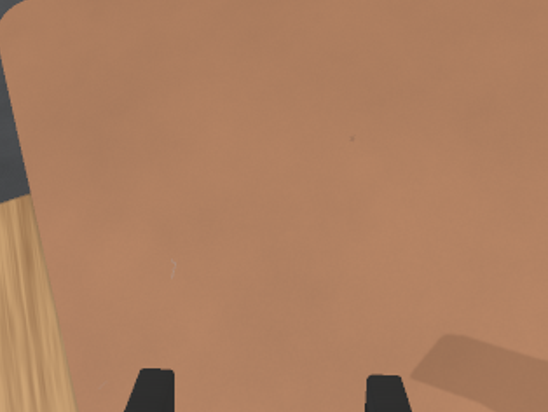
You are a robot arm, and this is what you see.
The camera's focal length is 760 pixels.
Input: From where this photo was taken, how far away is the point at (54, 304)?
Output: 22.5 cm
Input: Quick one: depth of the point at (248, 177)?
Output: 23.0 cm
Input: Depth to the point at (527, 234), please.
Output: 20.6 cm
